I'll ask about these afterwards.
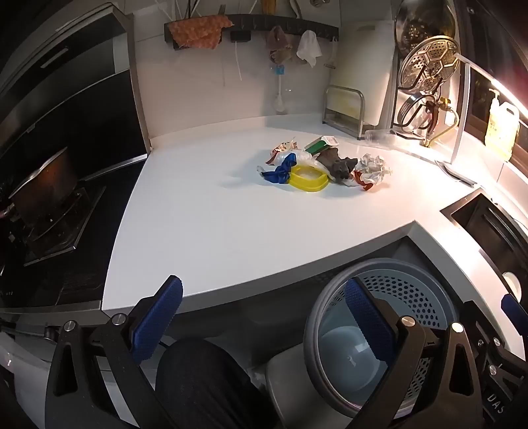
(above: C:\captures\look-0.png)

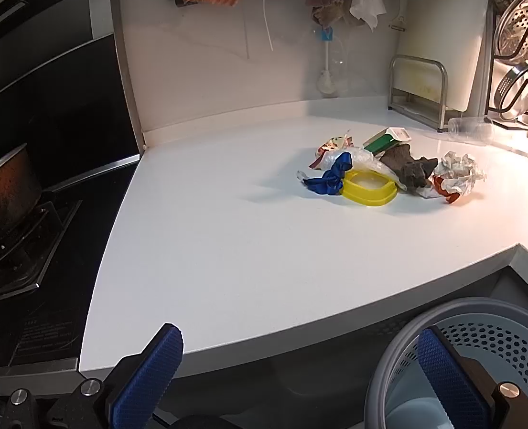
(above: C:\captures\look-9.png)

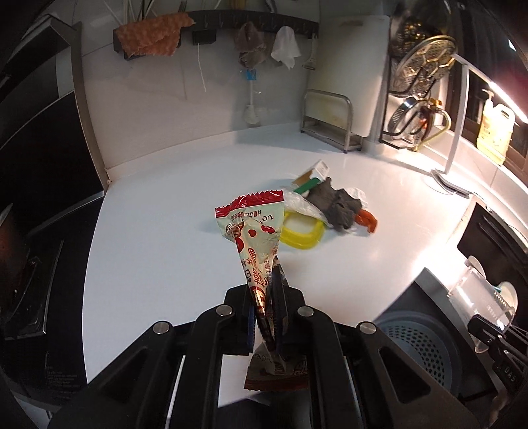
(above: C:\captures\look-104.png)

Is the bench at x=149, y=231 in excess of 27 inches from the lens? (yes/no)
No.
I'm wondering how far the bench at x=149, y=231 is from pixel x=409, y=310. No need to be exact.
16 inches.
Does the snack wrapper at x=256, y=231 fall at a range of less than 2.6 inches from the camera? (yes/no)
No.
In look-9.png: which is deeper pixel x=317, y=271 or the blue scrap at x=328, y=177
The blue scrap at x=328, y=177.
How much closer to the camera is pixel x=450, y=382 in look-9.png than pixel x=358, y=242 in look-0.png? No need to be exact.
7 inches.
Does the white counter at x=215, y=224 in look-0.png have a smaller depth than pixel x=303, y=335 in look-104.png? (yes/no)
No.
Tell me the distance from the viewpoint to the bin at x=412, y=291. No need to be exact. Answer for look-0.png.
11 inches.
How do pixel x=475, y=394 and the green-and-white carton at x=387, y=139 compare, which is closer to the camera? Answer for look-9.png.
Pixel x=475, y=394.
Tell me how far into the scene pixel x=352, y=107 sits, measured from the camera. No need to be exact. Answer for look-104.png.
18 inches.
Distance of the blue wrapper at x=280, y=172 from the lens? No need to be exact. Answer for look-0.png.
14 inches.
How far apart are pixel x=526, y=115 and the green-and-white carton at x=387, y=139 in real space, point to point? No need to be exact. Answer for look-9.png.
22 inches.
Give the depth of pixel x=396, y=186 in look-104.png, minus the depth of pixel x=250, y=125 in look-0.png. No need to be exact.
-10 inches.
